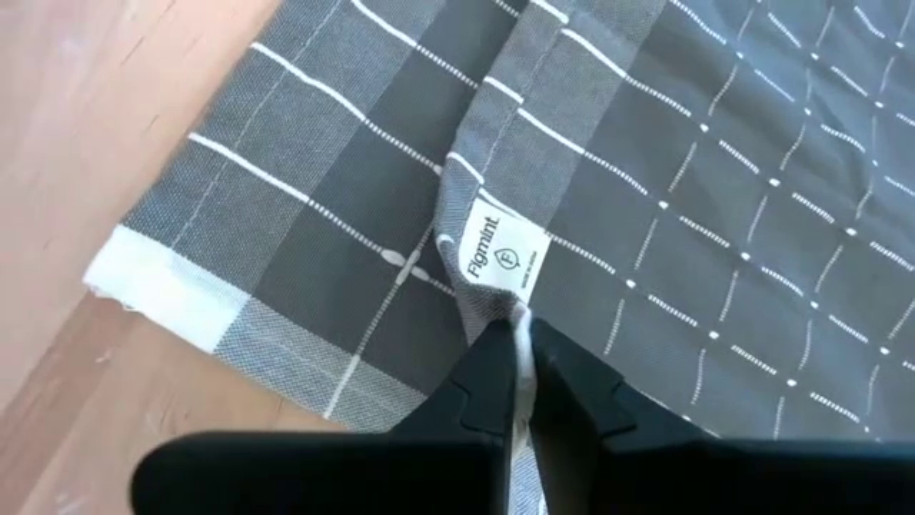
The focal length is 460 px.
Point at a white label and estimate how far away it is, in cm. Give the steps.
Position in the image: (503, 242)
Edges: (464, 236), (541, 265)
Size in pixels = √((541 - 464)² + (265 - 236)²) = 82 px
Real size ≈ 2.6 cm
Distance from the camera = focal length × real size / size in pixels = 460 × 2.6 / 82 = 14.6 cm
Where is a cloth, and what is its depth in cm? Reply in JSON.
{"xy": [678, 133], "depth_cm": 16.6}
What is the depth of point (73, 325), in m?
0.117
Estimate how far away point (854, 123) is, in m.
0.187
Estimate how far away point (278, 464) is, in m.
0.035
